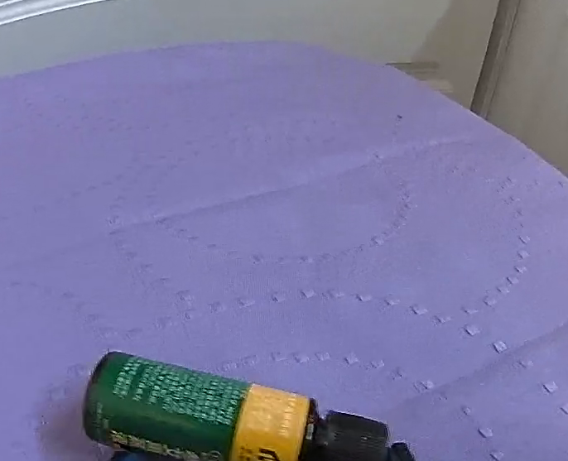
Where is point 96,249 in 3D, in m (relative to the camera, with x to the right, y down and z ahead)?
(-0.065, 0.005, 0.168)

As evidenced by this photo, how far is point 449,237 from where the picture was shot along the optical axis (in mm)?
186

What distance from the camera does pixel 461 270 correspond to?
0.173 meters

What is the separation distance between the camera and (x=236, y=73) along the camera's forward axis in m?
0.291

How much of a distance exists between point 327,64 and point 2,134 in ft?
0.656

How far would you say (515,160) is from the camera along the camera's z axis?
9.52 inches

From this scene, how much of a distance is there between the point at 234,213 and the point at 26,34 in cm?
37.8

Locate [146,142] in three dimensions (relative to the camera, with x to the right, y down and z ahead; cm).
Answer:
(-6.2, -4.2, 22.5)

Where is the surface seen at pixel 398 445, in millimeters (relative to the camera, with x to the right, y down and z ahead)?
(27, 47, 105)

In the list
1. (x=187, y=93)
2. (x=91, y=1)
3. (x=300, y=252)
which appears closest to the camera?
(x=300, y=252)

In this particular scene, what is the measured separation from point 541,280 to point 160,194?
14.8cm

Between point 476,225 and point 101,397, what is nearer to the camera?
point 101,397

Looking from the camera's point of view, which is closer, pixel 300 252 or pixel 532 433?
pixel 532 433

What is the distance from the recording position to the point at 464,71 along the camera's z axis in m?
0.707

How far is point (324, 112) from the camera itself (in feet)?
0.845

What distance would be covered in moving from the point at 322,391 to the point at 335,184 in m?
0.098

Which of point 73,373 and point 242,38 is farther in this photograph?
point 242,38

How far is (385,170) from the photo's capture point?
0.716 feet

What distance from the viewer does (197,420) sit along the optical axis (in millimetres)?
100

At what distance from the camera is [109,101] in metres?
0.256

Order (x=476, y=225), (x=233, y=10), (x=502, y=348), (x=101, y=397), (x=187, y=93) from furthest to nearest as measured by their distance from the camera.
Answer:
(x=233, y=10)
(x=187, y=93)
(x=476, y=225)
(x=502, y=348)
(x=101, y=397)

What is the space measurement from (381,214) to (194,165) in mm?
79

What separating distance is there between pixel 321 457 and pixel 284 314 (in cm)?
5.6
